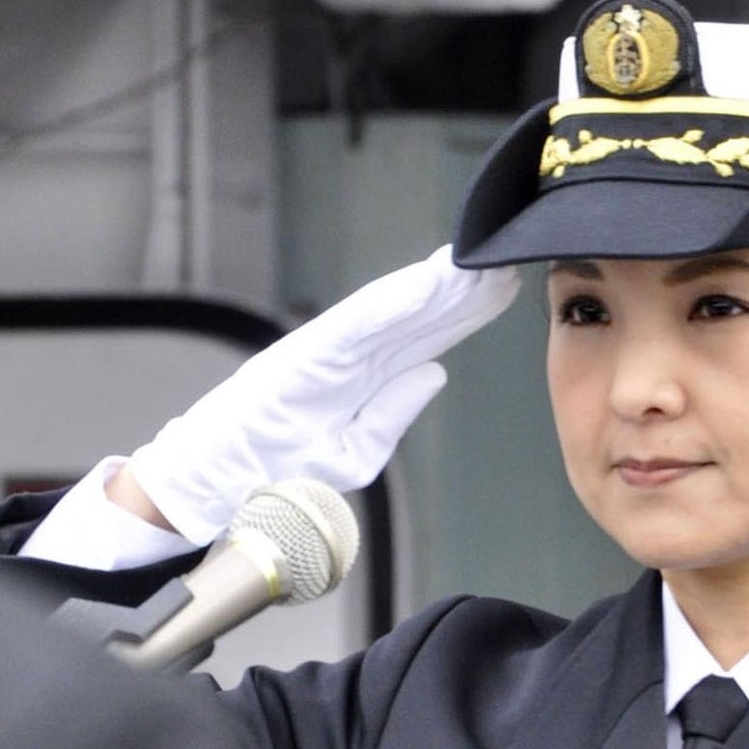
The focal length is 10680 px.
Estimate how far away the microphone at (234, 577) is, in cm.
429.1
